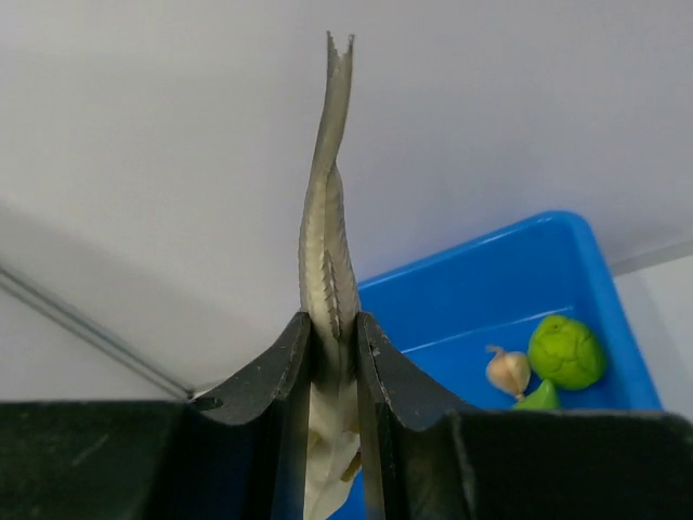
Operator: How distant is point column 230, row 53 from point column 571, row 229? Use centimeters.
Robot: 37.4 centimeters
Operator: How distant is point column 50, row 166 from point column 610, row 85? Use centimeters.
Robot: 64.9 centimeters
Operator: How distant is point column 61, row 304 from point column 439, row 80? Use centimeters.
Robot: 75.9 centimeters
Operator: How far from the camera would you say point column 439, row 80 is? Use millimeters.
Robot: 397 millimeters
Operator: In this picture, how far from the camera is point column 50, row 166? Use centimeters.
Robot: 55.0 centimeters
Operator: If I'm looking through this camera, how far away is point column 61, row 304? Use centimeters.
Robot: 77.2 centimeters
